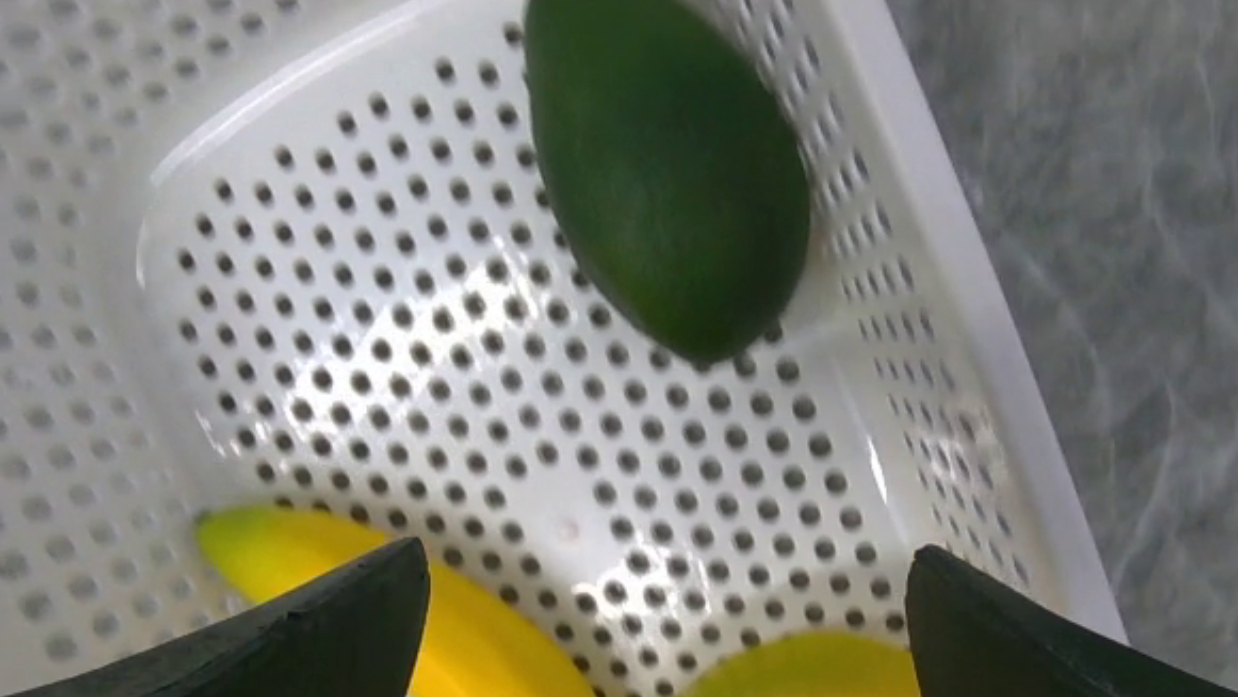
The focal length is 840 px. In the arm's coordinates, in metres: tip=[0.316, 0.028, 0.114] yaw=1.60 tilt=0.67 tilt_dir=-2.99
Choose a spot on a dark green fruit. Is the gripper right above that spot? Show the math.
Dark green fruit: pixel (672, 156)
Going straight down, the gripper lands at: (708, 450)
Offset right in the image ≈ -0.003 m
Offset up in the image ≈ 0.075 m
Image right, in the arm's axes = (cos(yaw), sin(yaw)) = (cos(1.60), sin(1.60)) = (-0.029, 1.000)
Image up, in the arm's axes = (-sin(yaw), cos(yaw)) = (-1.000, -0.029)
Move = offset right · image right + offset up · image up = -0.003 · (-0.029, 1.000) + 0.075 · (-1.000, -0.029) = (-0.075, -0.005) m
New position = tip + move = (0.316, 0.028) + (-0.075, -0.005) = (0.241, 0.023) m
Length of the move = √((-0.075)² + (-0.005)²) = 0.075 m
Lined up (within 0.02 m)? 0.075 ≥ 0.02, so no
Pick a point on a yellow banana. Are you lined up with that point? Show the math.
Yellow banana: pixel (452, 666)
Going straight down, the gripper lands at: (708, 450)
Offset right in the image ≈ -0.067 m
Offset up in the image ≈ -0.054 m
Image right, in the arm's axes = (cos(yaw), sin(yaw)) = (cos(1.60), sin(1.60)) = (-0.029, 1.000)
Image up, in the arm's axes = (-sin(yaw), cos(yaw)) = (-1.000, -0.029)
Move = offset right · image right + offset up · image up = -0.067 · (-0.029, 1.000) + (-0.054) · (-1.000, -0.029) = (0.056, -0.065) m
New position = tip + move = (0.316, 0.028) + (0.056, -0.065) = (0.372, -0.037) m
Length of the move = √(0.056² + (-0.065)²) = 0.086 m
Lined up (within 0.02 m)? 0.086 ≥ 0.02, so no
